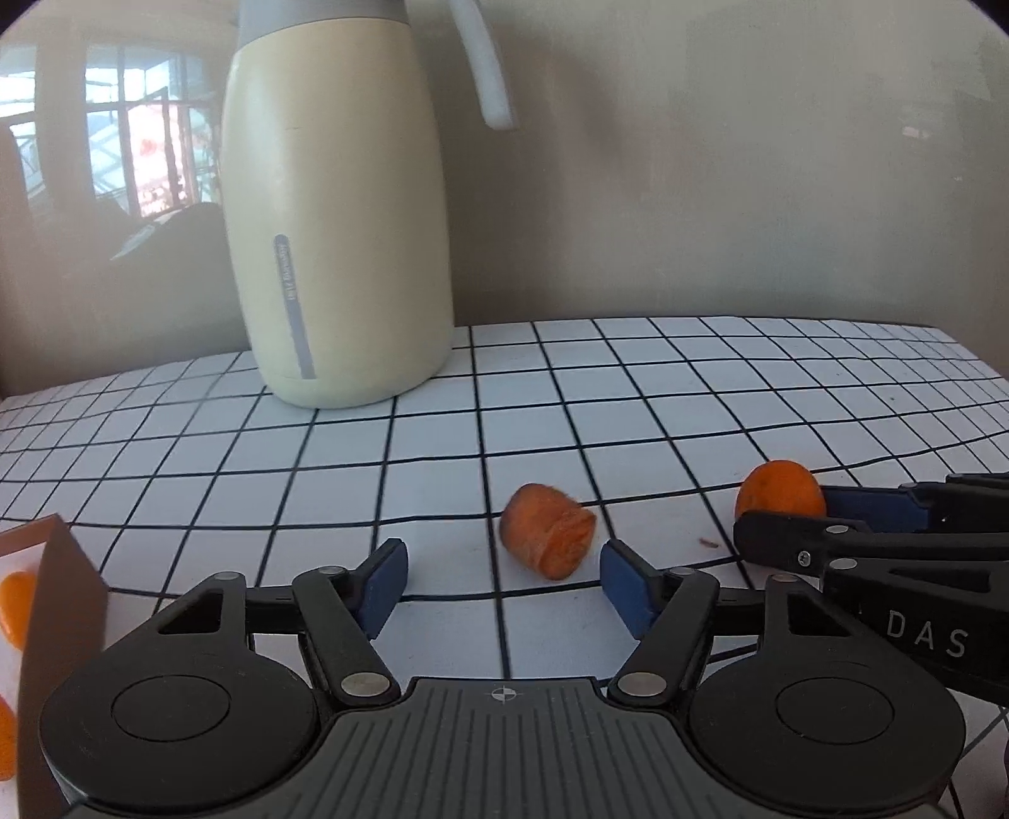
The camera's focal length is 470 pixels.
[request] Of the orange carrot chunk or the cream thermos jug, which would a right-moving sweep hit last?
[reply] The orange carrot chunk
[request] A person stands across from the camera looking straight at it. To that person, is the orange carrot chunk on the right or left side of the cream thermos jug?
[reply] Left
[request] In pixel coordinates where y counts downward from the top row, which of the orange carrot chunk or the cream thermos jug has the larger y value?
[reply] The orange carrot chunk
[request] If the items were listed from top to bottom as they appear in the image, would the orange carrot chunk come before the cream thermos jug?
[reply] No
